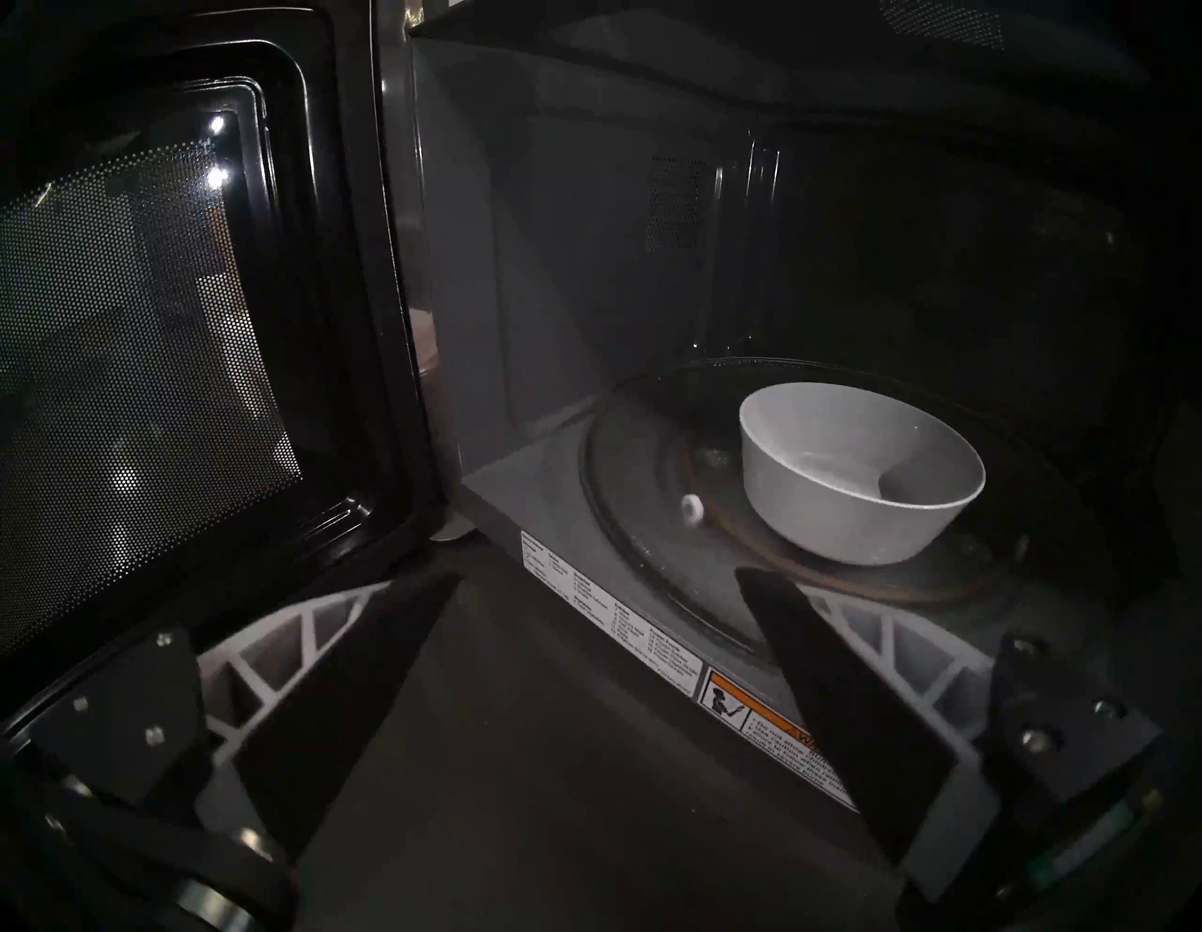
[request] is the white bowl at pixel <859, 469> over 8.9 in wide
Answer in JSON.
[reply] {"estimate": false}
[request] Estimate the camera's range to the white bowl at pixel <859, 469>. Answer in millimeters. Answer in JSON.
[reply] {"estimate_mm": 261}
